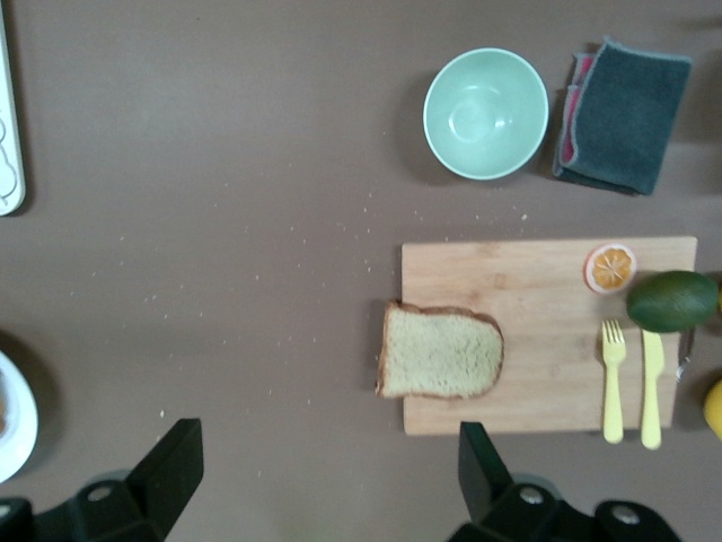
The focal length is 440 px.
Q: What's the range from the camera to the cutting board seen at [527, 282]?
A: About 19.6 inches.
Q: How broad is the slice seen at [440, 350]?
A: My estimate is 5.4 inches.
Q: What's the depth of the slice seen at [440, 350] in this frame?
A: Around 19.6 inches.
